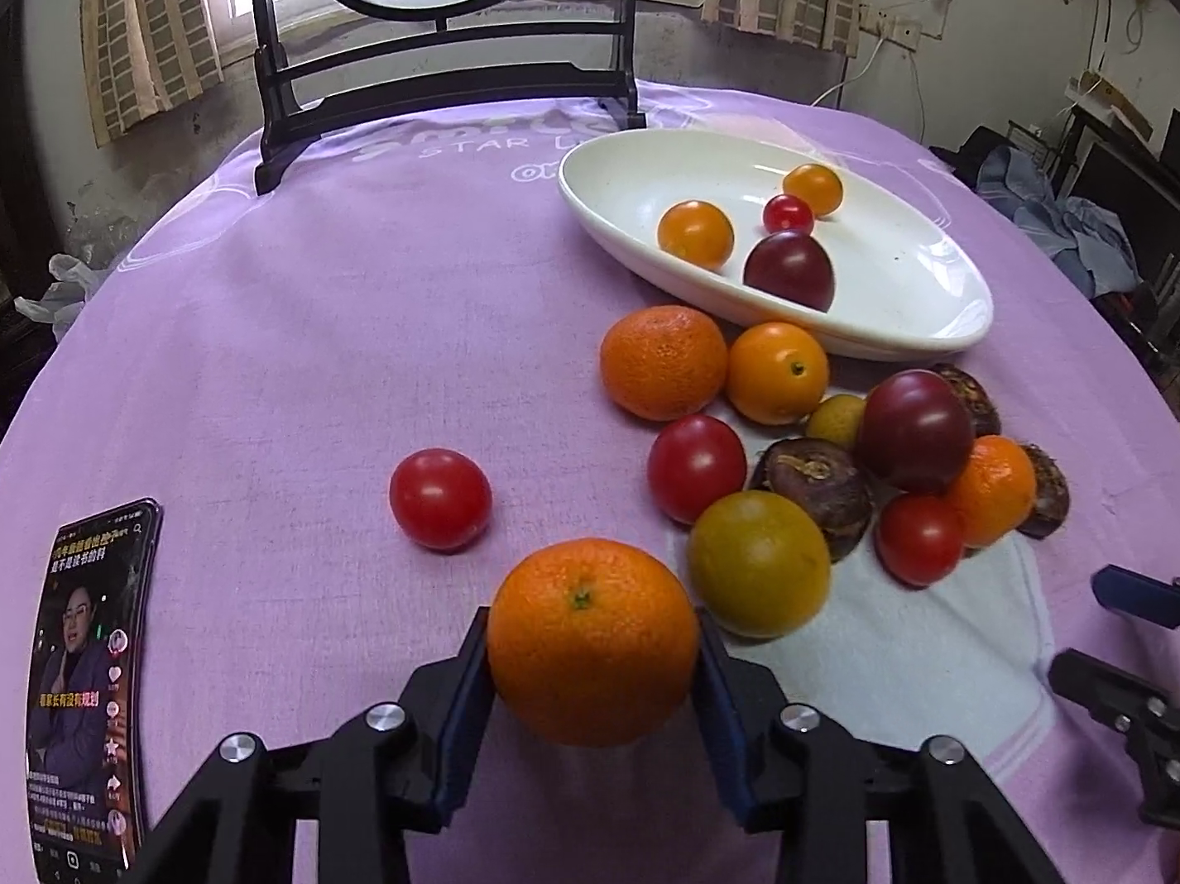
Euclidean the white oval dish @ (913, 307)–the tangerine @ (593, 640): 26.8 cm
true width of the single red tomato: 2.9 cm
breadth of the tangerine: 4.2 cm
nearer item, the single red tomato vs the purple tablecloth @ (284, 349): The single red tomato
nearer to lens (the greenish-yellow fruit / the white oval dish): The greenish-yellow fruit
